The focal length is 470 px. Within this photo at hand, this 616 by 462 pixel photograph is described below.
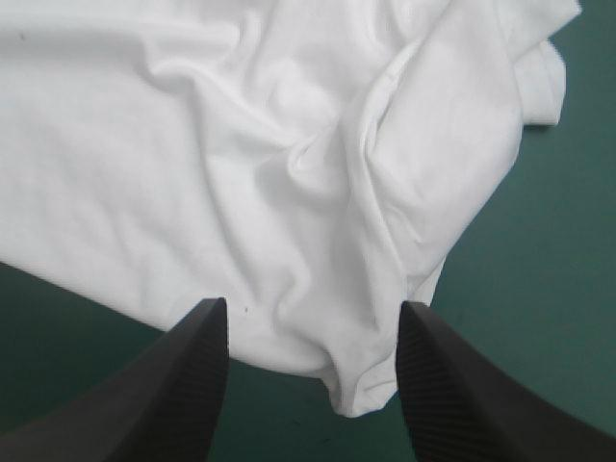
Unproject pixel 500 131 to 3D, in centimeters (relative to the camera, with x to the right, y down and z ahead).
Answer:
(9.5, -3.8, 23.5)

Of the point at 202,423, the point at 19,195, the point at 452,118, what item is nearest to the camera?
the point at 202,423

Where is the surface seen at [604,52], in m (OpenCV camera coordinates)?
(0.167, -0.088, 0.269)

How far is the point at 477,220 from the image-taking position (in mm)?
273

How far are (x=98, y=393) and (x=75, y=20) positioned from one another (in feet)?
0.96

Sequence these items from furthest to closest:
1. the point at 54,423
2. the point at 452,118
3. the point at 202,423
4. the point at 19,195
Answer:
the point at 19,195 → the point at 452,118 → the point at 202,423 → the point at 54,423

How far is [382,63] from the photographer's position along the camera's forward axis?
27.2cm

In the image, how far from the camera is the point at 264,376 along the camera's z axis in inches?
11.18

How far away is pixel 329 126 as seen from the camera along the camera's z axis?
10.86 inches

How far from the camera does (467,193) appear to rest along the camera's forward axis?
0.753 feet

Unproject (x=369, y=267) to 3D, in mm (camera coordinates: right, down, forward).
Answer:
(31, 29, 234)

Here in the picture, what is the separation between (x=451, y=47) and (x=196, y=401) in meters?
0.21

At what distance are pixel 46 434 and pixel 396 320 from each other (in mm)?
187

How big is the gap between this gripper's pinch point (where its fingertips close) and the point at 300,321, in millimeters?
143

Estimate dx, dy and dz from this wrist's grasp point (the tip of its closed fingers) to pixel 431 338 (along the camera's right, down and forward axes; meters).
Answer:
(0.024, -0.006, -0.025)

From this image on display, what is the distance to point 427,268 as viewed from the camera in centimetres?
23.4

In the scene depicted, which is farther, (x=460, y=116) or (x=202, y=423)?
(x=460, y=116)

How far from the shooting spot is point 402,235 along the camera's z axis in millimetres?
227

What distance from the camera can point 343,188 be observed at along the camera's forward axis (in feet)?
0.85

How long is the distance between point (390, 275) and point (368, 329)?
0.03 meters

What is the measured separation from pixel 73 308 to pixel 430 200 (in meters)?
0.23

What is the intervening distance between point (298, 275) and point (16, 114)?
8.38 inches

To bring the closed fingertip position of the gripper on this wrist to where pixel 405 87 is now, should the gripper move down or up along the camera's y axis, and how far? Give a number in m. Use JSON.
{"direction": "up", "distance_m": 0.094}

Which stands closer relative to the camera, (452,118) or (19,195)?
(452,118)

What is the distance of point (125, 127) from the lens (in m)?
0.30

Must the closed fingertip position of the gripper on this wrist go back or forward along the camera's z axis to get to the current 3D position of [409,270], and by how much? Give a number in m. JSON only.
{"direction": "forward", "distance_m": 0.110}

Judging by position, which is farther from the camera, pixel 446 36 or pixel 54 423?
pixel 446 36
